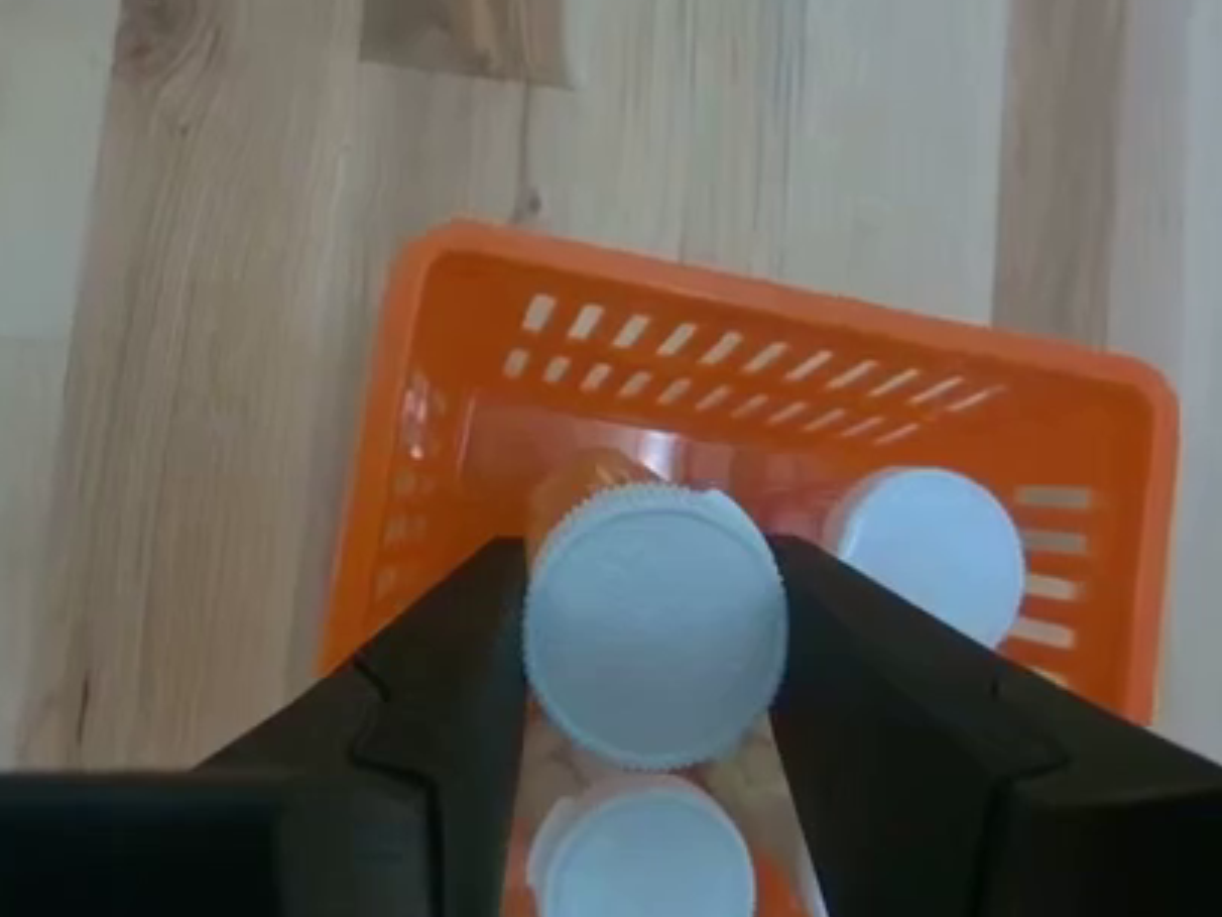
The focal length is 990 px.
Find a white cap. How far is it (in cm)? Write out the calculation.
Pixel: (657, 612)
Opposite edges: (654, 485), (654, 770)
Span in pixels = 770 − 485 = 285 px
Actual span ≈ 2.7 cm
Distance from the camera = focal length × actual span / span in pixels = 990 × 2.7 / 285 = 9.4 cm
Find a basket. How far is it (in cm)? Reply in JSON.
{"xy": [772, 388], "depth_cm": 15.9}
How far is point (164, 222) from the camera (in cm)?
17.8
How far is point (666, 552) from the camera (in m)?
0.095
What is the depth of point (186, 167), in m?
0.179
